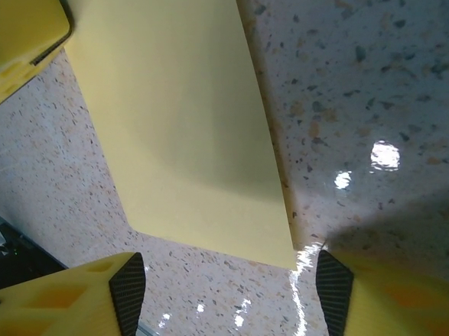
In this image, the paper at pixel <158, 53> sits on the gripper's left.
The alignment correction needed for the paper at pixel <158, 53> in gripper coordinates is 2.4 cm to the left and 5.9 cm up.
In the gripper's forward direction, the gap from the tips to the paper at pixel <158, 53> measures 3.6 cm.
